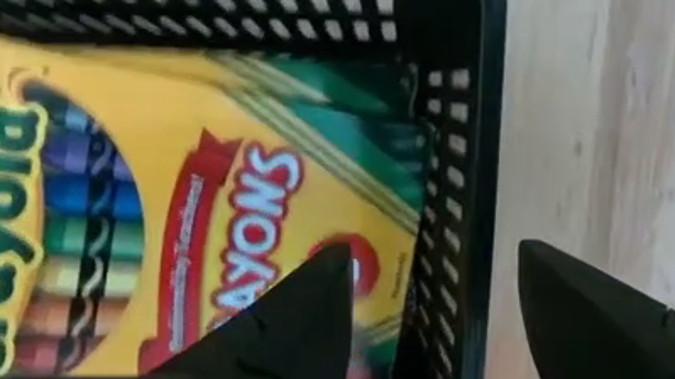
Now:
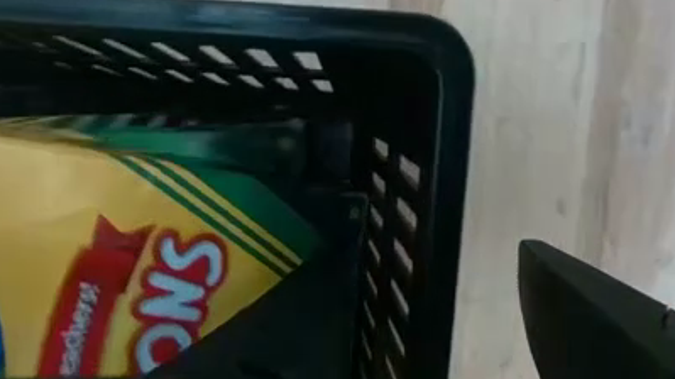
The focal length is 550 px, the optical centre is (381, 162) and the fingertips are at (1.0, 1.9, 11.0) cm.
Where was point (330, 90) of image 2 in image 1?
[394, 38]
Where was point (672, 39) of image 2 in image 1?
[670, 9]
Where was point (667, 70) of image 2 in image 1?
[666, 34]
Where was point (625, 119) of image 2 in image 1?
[630, 76]
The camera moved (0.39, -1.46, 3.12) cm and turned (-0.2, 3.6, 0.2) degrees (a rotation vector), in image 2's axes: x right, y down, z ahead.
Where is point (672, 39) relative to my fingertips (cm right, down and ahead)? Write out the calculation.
In image 1: (670, 9)
Lens distortion: small
With the camera's turn undone = (670, 9) rotated by (0.2, -3.6, -0.2) degrees = (627, 11)
Parallax in x = 627 - 672 = -45 px
Pixels from centre = 627 - 381 = 246 px
Depth = (focal length * move right - pixels from centre * move ahead) / parallax = (550 * 0.39 - 246 * 3.12) / (-45) = (214.5 - 767.52) / (-45) = -553.02 / (-45) = 12.3 cm
Right of the camera = (x - centre x) * depth / focal length = (672 - 381) * 12.3 / 550 = 6.5 cm
Down from the camera = (y - centre y) * depth / focal length = (39 - 162) * 12.3 / 550 = -2.8 cm
From the fingertips = (right, down, depth) - fingertips = (6.5, -2.8, 12.3) - (1.0, 1.9, 11.0) = (5.5, -4.7, 1.3) cm
Would the fingertips close on that exact spot? no
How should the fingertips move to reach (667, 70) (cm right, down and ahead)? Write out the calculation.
In image 1: (666, 34)
Lens distortion: small
With the camera's turn undone = (666, 34) rotated by (0.2, -3.6, -0.2) degrees = (623, 35)
Parallax in x = 623 - 667 = -44 px
Pixels from centre = 623 - 381 = 242 px
Depth = (focal length * move right - pixels from centre * move ahead) / parallax = (550 * 0.39 - 242 * 3.12) / (-44) = (214.5 - 755.04) / (-44) = -540.54 / (-44) = 12.3 cm
Right of the camera = (x - centre x) * depth / focal length = (667 - 381) * 12.3 / 550 = 6.4 cm
Down from the camera = (y - centre y) * depth / focal length = (70 - 162) * 12.3 / 550 = -2.1 cm
From the fingertips = (right, down, depth) - fingertips = (6.4, -2.1, 12.3) - (1.0, 1.9, 11.0) = (5.4, -4.0, 1.3) cm
Would the fingertips close on that exact spot? no
